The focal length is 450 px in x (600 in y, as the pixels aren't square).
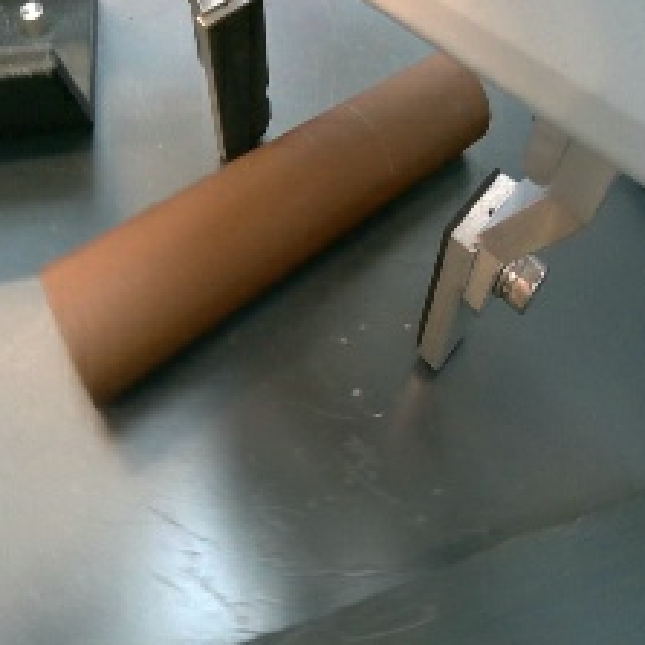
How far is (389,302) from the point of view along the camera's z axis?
0.143 metres

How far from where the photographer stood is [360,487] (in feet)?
0.381

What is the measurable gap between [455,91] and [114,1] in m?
0.167

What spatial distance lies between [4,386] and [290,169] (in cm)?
9.1

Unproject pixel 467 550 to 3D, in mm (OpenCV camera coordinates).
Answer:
(35, 42, 111)

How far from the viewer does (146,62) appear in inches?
7.54

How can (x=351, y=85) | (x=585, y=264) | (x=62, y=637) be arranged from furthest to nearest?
1. (x=351, y=85)
2. (x=585, y=264)
3. (x=62, y=637)

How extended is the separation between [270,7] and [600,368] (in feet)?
0.616

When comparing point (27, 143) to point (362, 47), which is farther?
point (362, 47)

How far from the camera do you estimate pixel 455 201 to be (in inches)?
6.56

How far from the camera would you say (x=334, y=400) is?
0.126 metres

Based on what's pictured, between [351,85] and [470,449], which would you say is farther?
[351,85]

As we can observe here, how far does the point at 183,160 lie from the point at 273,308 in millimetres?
62

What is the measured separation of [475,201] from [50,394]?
4.62 inches

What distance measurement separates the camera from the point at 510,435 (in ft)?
0.414

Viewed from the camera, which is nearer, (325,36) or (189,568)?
(189,568)

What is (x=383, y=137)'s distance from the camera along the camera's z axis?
14.3cm

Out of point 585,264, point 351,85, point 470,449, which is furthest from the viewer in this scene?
point 351,85

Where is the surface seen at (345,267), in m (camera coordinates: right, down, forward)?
(0.008, -0.014, 0.148)

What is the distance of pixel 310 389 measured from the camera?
12.8 centimetres

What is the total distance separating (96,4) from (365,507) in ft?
0.683

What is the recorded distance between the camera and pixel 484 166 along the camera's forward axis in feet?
0.581

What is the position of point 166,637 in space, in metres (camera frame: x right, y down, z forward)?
(-0.034, 0.051, 0.097)
